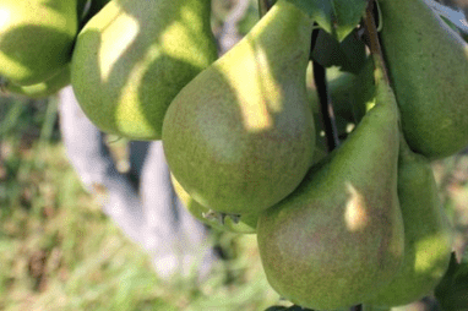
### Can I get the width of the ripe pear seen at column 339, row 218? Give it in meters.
About 0.053 m.

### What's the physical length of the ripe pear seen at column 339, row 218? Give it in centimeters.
About 9.9 cm.

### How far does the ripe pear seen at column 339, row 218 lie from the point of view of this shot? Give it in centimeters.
About 49.6 cm.

